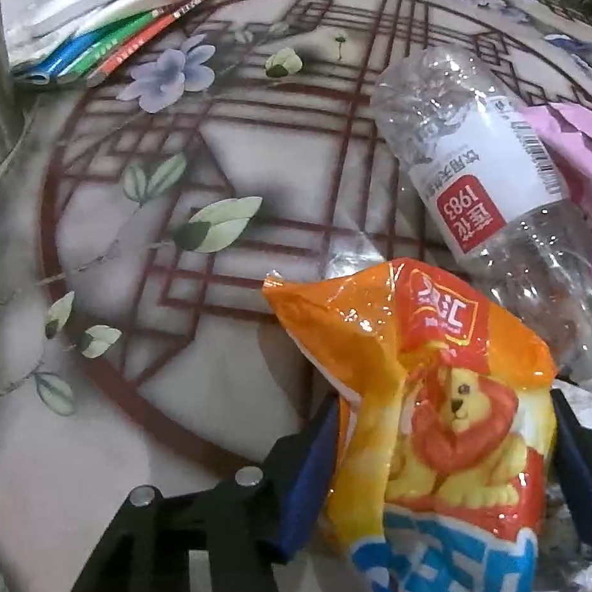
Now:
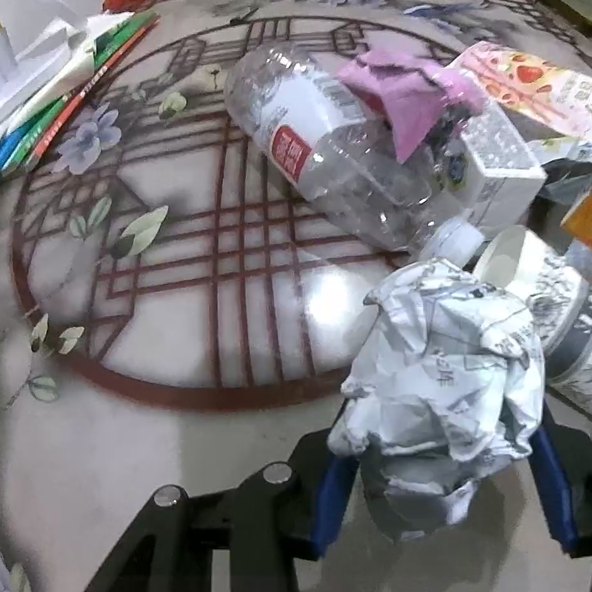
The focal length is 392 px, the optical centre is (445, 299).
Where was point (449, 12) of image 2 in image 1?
[586, 51]
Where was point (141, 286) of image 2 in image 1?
[209, 303]
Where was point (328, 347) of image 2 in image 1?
hidden
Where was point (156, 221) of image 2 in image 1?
[243, 214]
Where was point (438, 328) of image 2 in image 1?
out of view
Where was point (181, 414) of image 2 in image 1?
hidden
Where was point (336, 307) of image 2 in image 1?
hidden
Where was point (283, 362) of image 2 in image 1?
hidden
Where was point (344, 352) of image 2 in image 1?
hidden
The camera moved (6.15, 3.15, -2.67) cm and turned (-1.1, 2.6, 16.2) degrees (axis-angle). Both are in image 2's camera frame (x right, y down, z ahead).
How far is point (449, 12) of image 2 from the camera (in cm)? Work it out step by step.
Same point in image 1: (586, 51)
Lens distortion: too large to triangulate
Depth by eye ≈ 42.6 cm
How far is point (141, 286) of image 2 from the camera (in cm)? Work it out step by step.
Same point in image 1: (209, 303)
Lens distortion: too large to triangulate
Depth by eye ≈ 15.5 cm
